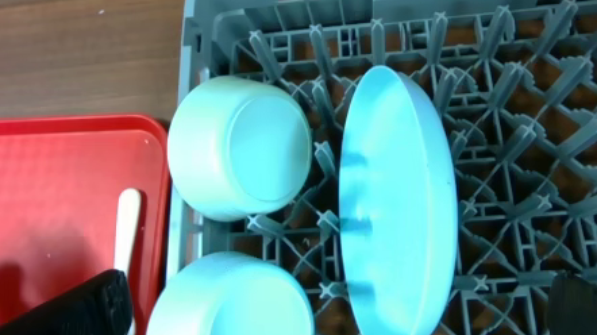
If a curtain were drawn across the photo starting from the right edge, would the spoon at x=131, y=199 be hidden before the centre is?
no
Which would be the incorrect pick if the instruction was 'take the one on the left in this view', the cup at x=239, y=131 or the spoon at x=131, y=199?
the cup
